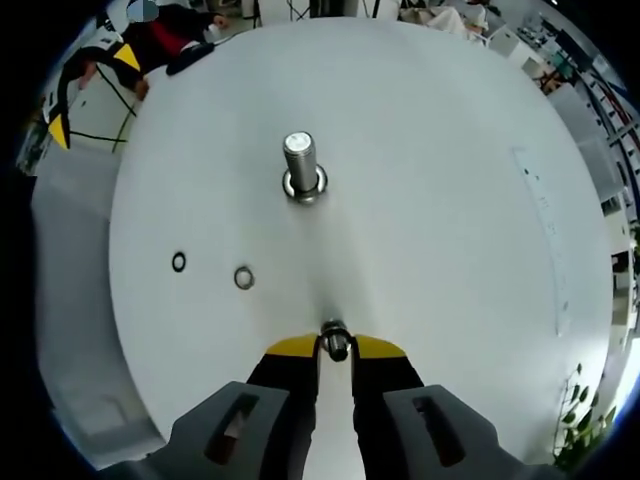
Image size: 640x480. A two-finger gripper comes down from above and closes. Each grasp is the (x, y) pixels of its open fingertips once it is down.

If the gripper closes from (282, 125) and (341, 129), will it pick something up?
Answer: No

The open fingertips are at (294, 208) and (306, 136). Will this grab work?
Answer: Yes

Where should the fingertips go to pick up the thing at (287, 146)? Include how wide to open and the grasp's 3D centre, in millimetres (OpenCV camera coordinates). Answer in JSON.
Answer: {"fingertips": [[273, 172], [331, 161]], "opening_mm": 42, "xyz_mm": [-17, -55, 141]}

